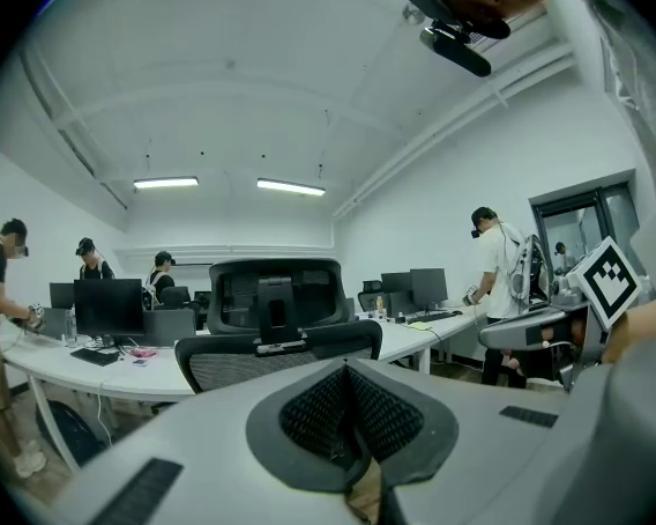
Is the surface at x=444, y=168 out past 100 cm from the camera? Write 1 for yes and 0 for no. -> 1
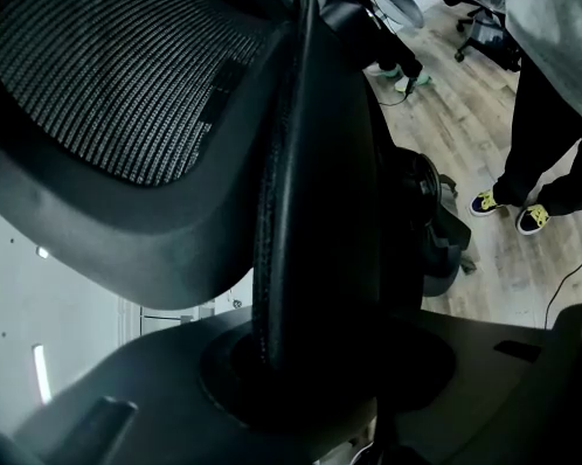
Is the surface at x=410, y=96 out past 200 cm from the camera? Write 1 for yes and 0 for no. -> 0
